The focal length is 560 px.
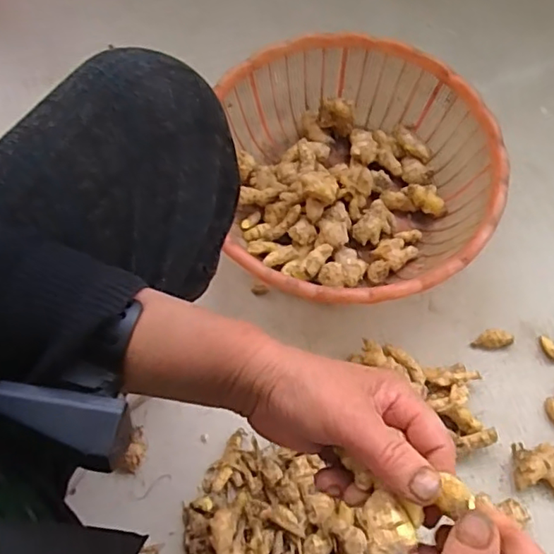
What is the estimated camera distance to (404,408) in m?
0.290

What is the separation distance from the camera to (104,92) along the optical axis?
34.4cm

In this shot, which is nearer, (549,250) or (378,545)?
(378,545)

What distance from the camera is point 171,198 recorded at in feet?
1.179

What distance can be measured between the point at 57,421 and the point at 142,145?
0.170 meters

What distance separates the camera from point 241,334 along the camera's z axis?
11.71 inches

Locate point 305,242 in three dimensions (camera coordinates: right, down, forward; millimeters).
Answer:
(36, -43, 692)

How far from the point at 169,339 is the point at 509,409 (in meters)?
0.490

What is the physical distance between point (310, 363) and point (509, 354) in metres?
0.456

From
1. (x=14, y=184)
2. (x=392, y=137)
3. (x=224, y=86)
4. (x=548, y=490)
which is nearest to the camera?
(x=14, y=184)

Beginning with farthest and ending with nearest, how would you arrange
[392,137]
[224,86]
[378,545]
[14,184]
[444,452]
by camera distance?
[392,137], [224,86], [14,184], [444,452], [378,545]

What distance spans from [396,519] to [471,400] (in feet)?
1.366

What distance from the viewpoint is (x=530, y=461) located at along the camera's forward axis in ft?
1.970

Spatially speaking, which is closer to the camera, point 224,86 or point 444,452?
point 444,452

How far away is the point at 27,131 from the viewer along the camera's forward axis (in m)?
0.352

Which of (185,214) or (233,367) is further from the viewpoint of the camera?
(185,214)

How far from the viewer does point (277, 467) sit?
59.8 centimetres

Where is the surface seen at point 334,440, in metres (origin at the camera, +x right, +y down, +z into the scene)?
(0.028, 0.080, 0.271)

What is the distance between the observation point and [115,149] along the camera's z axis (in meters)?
0.342

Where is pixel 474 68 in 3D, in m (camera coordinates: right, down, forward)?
(0.298, -0.314, 0.832)

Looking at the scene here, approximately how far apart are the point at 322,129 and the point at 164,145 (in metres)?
0.444

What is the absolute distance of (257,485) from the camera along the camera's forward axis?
0.593 m

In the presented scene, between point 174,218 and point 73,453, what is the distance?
6.18 inches
